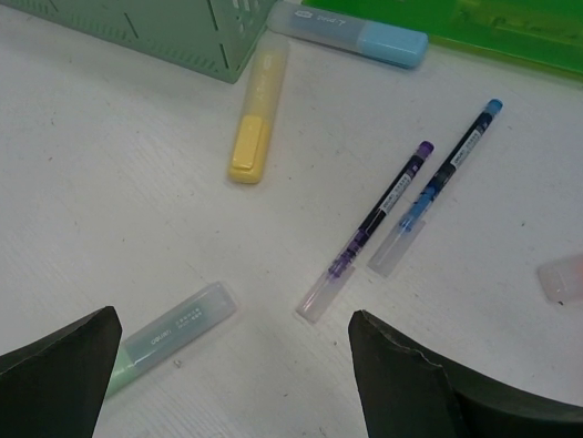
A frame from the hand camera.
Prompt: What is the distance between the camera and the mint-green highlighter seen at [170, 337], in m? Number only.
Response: 0.278

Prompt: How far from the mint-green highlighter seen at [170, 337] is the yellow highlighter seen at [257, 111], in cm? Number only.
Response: 16.6

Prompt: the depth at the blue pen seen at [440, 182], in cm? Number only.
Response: 27.8

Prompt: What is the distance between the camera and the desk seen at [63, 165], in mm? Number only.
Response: 331

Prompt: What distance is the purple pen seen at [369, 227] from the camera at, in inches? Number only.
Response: 10.9

